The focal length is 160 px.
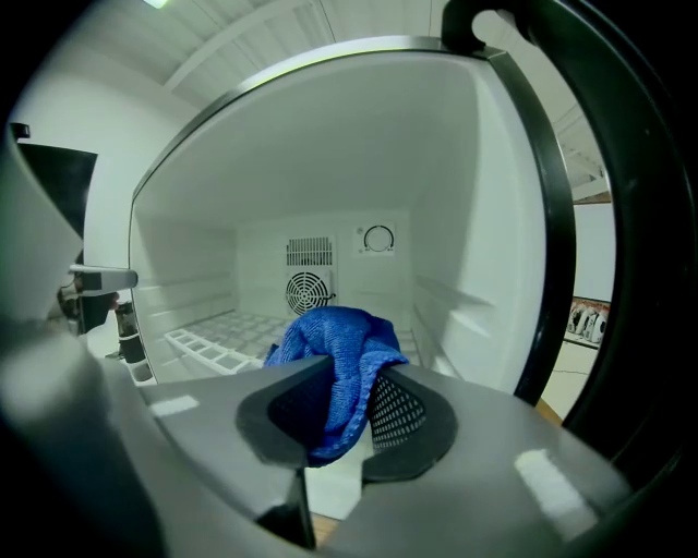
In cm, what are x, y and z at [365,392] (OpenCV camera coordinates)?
(0.8, 7.3, 8.9)

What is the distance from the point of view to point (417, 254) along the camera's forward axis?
20.7 cm

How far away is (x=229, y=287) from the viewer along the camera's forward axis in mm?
298

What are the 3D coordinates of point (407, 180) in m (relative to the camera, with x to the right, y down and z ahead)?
(0.054, -0.093, 0.143)

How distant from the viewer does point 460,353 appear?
0.074 meters

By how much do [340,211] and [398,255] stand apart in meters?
0.114

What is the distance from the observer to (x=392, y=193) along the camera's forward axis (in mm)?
181

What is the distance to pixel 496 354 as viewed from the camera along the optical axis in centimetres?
4.8

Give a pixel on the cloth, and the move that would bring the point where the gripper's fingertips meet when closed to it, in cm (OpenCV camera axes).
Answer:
(333, 338), offset (-0.5, -1.4, -0.7)

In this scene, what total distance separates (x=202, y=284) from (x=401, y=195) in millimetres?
354

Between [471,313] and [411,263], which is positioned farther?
[411,263]

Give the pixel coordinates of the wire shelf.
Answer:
(206, 334)

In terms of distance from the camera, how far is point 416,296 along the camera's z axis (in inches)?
8.37

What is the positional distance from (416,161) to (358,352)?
5.78 inches

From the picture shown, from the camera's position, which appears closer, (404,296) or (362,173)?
(362,173)

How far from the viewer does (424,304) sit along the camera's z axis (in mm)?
162

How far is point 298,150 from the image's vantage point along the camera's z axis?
104 mm

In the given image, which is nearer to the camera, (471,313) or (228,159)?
(471,313)

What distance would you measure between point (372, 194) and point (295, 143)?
0.379 ft
